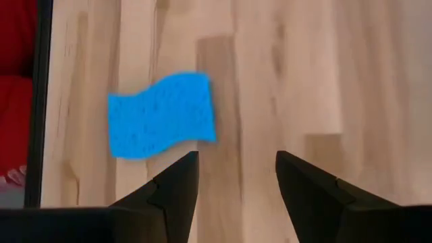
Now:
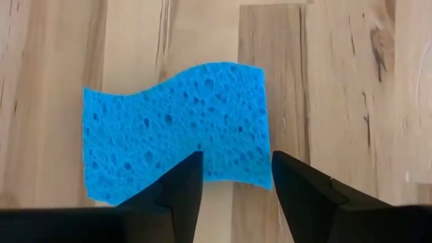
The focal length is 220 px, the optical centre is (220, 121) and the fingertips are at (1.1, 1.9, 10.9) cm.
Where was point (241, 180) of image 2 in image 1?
[201, 139]
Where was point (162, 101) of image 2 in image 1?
[151, 94]
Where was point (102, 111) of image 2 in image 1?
[119, 105]
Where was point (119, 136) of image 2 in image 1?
[128, 119]
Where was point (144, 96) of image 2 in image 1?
[142, 94]
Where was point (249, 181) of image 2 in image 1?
[205, 139]
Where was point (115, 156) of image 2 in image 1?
[126, 131]
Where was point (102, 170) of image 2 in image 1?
[119, 140]
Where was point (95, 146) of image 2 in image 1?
[115, 126]
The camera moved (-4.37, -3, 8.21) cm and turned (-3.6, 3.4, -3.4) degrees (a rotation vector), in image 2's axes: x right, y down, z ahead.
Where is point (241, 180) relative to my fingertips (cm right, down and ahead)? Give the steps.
Same point in image 1: (201, 139)
Lens distortion: small
With the camera's turn undone = (201, 139) rotated by (3.6, -3.4, 3.4) degrees = (187, 124)
Shift in y = 124 − 180 = -56 px
Pixels from centre = 124 − 121 = 3 px
Depth = (focal length × move down − pixels from centre × move ahead) ÷ shift = (220 × (-3) − 3 × 8.21) ÷ (-56) = (-660 − 24.63) ÷ (-56) = -684.63 ÷ (-56) = 12.2 cm
Right of the camera = (x − centre x) × depth ÷ focal length = (241 − 220) × 12.2 ÷ 220 = 1.2 cm
Down from the camera = (y − centre y) × depth ÷ focal length = (180 − 121) × 12.2 ÷ 220 = 3.3 cm
From the fingertips = (right, down, depth) − fingertips = (1.2, 3.3, 12.2) − (1.1, 1.9, 10.9) = (0.1, 1.4, 1.3) cm
Between the fingers? maybe
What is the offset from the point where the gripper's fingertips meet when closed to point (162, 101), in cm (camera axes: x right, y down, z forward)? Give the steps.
Same point in image 1: (151, 94)
Lens distortion: small
With the camera's turn undone = (151, 94) rotated by (3.6, -3.4, 3.4) degrees = (138, 75)
Shift in y = 75 − 101 = -26 px
Pixels from centre = 75 − 121 = -46 px
Depth = (focal length × move down − pixels from centre × move ahead) ÷ shift = (220 × (-3) − (-46) × 8.21) ÷ (-26) = (-660 − (-377.66)) ÷ (-26) = -282.34 ÷ (-26) = 10.9 cm
Right of the camera = (x − centre x) × depth ÷ focal length = (162 − 220) × 10.9 ÷ 220 = -2.9 cm
Down from the camera = (y − centre y) × depth ÷ focal length = (101 − 121) × 10.9 ÷ 220 = -1.0 cm
From the fingertips = (right, down, depth) − fingertips = (-2.9, -1.0, 10.9) − (1.1, 1.9, 10.9) = (-4.0, -2.9, 0.0) cm
Between the fingers? no
